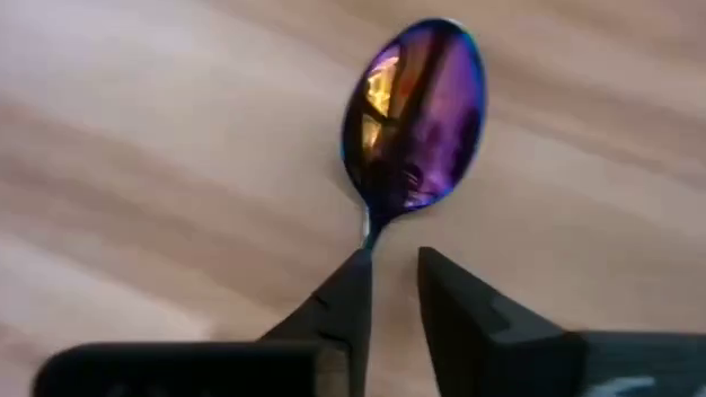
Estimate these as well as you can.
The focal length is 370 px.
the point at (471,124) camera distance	0.096 m
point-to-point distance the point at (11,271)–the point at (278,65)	0.140 m
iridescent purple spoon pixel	(416,115)
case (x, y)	not found
